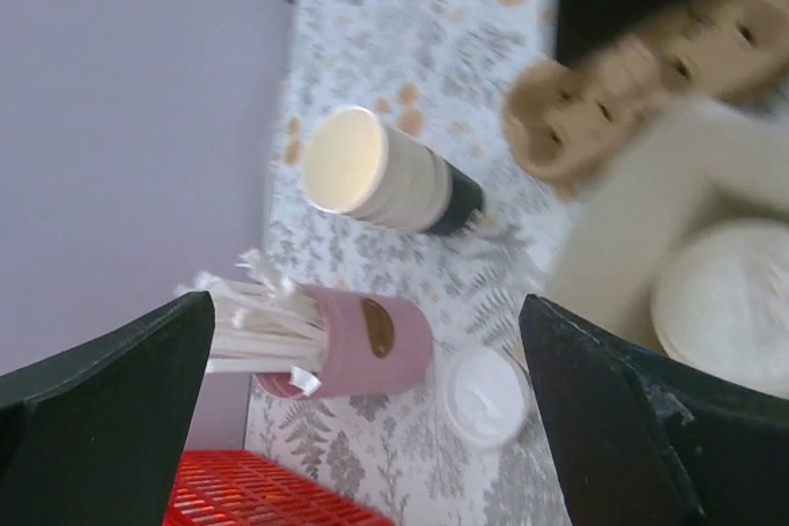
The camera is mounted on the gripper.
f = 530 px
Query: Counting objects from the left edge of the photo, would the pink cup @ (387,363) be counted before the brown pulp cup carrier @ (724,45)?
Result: Yes
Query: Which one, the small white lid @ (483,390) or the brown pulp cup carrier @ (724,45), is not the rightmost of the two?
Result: The small white lid
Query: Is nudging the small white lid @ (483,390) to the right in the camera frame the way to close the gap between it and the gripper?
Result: No
